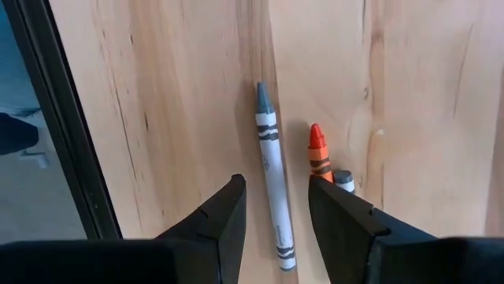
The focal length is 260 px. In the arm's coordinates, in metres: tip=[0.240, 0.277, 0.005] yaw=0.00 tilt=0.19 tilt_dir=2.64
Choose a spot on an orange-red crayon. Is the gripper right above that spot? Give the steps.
Orange-red crayon: at (317, 148)
Going straight down, the gripper lands at: (282, 179)
Gap right in the picture ≈ 0.014 m
Gap up in the picture ≈ 0.016 m
Picture right, in the arm's axes = (cos(yaw), sin(yaw)) = (cos(0.00), sin(0.00)) = (1.000, 0.000)
Picture up, in the arm's axes = (-sin(yaw), cos(yaw)) = (0.000, 1.000)
Move = gap right · picture right + gap up · picture up = 0.014 · (1.000, 0.000) + 0.016 · (0.000, 1.000) = (0.014, 0.016) m
New position = tip + move = (0.240, 0.277) + (0.014, 0.016) = (0.254, 0.293) m
Distance to move = √(0.014² + 0.016²) = 0.021 m
Lined up (within 0.02 m)? 0.021 ≥ 0.02, so no
